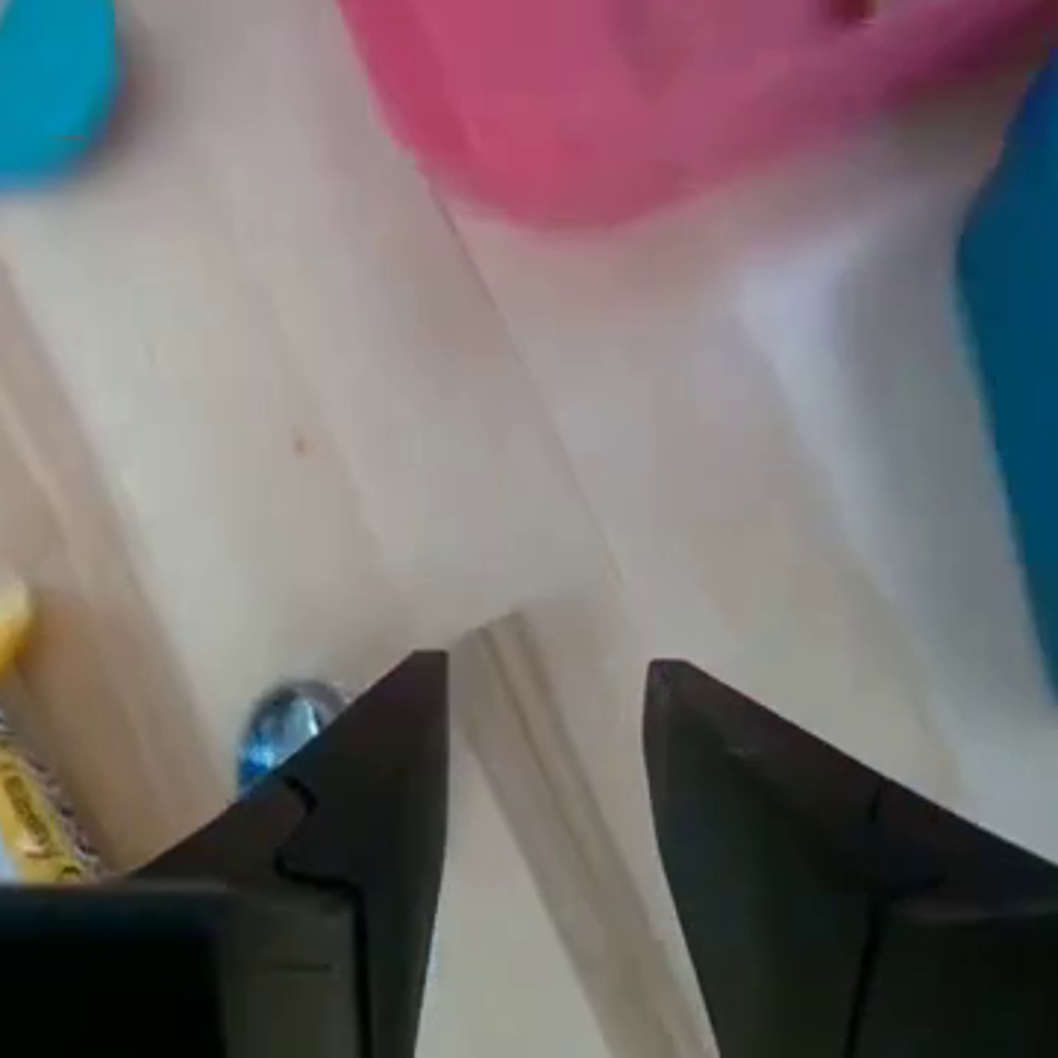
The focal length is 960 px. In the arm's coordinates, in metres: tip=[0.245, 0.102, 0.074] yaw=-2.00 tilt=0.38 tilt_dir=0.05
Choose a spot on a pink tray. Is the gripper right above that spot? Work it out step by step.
Pink tray: pixel (574, 107)
Going straight down, the gripper lands at: (589, 612)
Gap right in the image ≈ -0.004 m
Gap up in the image ≈ 0.103 m
Image right, in the arm's axes = (cos(yaw), sin(yaw)) = (cos(-2.00), sin(-2.00)) = (-0.416, -0.909)
Image up, in the arm's axes = (-sin(yaw), cos(yaw)) = (0.909, -0.416)
Move = gap right × image right + gap up × image up = -0.004 × (-0.416, -0.909) + 0.103 × (0.909, -0.416) = (0.095, -0.039) m
Target = tip + move = (0.245, 0.102) + (0.095, -0.039) = (0.340, 0.063) m
Length of the move = √(0.095² + (-0.039)²) = 0.103 m
Lined up (within 0.02 m)? 0.103 ≥ 0.02, so no
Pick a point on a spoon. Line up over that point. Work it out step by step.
Spoon: pixel (27, 130)
Going straight down, the gripper lands at: (589, 612)
Gap right in the image ≈ -0.120 m
Gap up in the image ≈ 0.103 m
Image right, in the arm's axes = (cos(yaw), sin(yaw)) = (cos(-2.00), sin(-2.00)) = (-0.416, -0.909)
Image up, in the arm's axes = (-sin(yaw), cos(yaw)) = (0.909, -0.416)
Move = gap right × image right + gap up × image up = -0.120 × (-0.416, -0.909) + 0.103 × (0.909, -0.416) = (0.144, 0.066) m
Target = tip + move = (0.245, 0.102) + (0.144, 0.066) = (0.389, 0.168) m
Length of the move = √(0.144² + 0.066²) = 0.158 m
Lined up already (within 0.02 m)? 0.158 ≥ 0.02, so no
